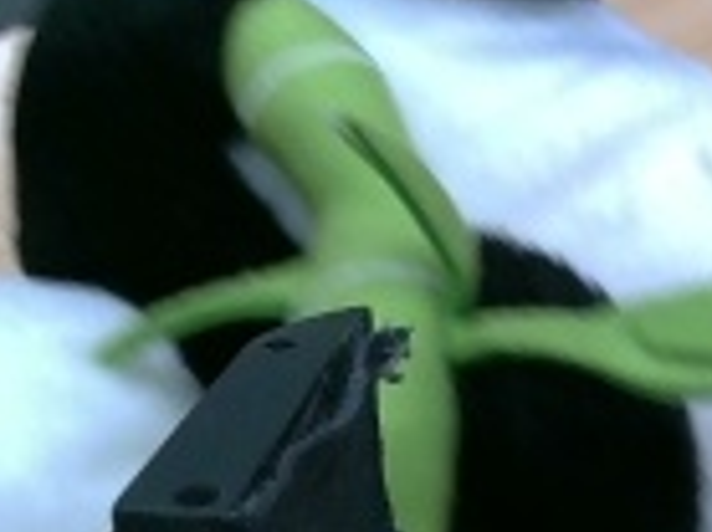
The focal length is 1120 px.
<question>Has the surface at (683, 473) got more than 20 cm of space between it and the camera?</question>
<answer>no</answer>
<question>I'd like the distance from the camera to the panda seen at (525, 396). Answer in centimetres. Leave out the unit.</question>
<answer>13</answer>
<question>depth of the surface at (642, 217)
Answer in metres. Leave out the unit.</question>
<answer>0.15</answer>
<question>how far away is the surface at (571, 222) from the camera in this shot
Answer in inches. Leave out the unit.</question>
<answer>6</answer>
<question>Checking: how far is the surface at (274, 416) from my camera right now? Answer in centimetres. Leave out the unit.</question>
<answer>8</answer>
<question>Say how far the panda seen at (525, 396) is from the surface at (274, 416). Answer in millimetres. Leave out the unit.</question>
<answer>57</answer>
